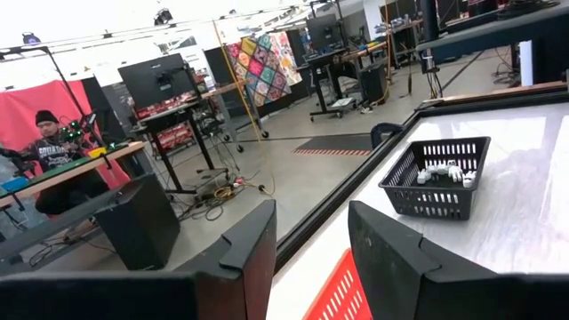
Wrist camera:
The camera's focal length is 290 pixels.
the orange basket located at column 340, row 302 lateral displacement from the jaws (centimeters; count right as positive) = +3.7
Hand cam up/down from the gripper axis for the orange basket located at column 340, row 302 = down
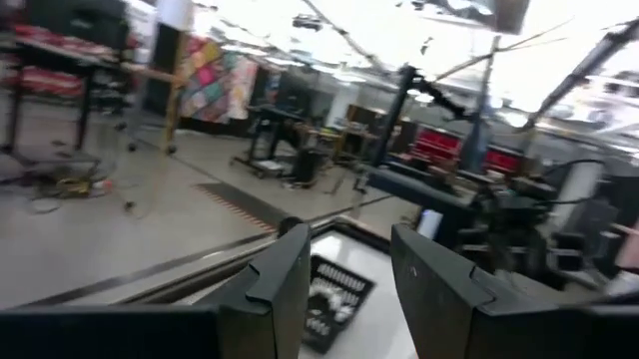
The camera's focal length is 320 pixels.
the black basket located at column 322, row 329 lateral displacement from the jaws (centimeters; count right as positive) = -1.0
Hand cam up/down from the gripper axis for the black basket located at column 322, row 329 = down
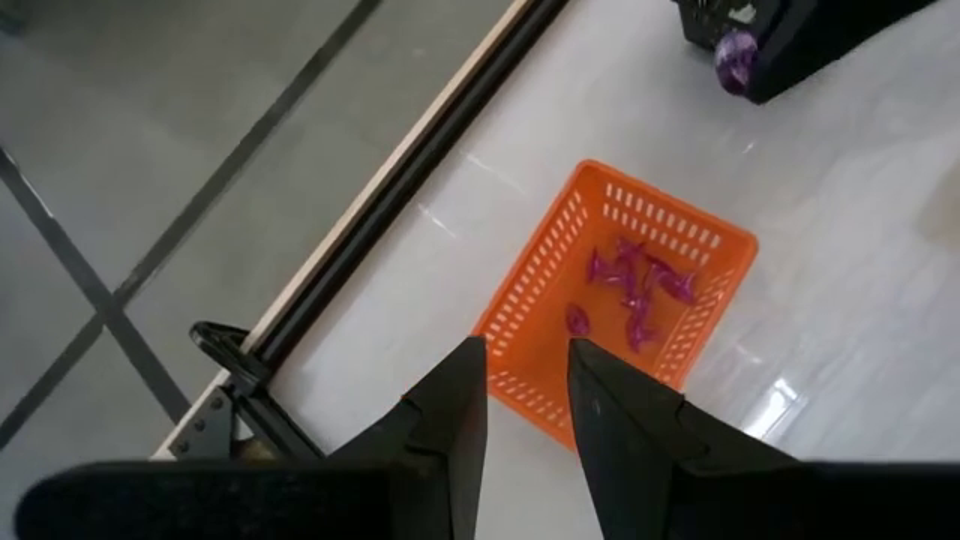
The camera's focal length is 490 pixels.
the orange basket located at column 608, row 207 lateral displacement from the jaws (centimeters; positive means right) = +7.2
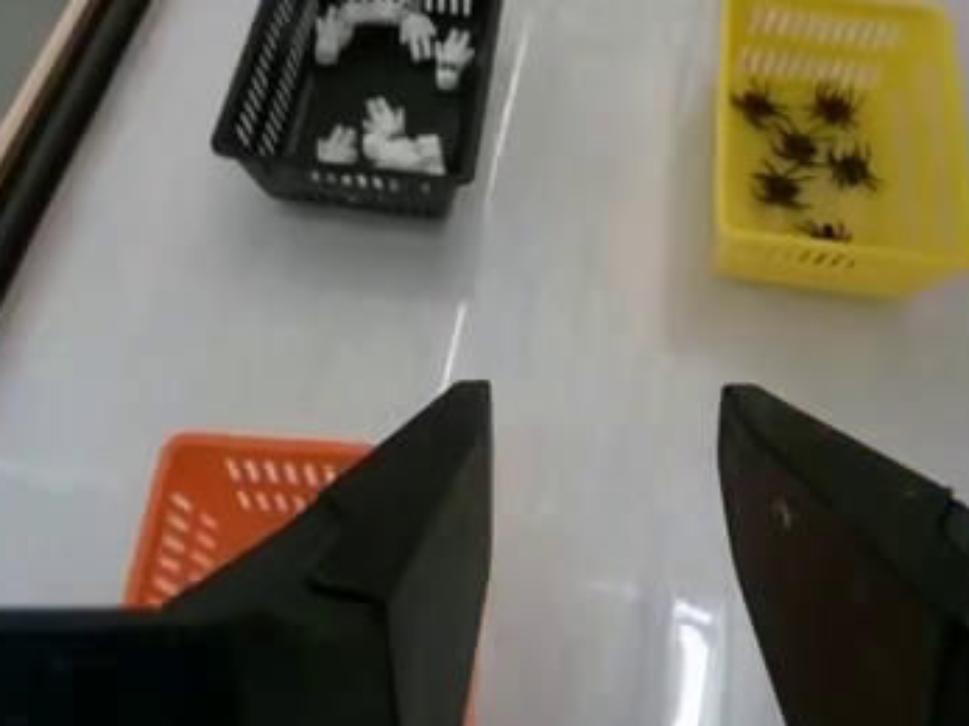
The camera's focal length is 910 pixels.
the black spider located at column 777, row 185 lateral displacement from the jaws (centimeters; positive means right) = +11.3
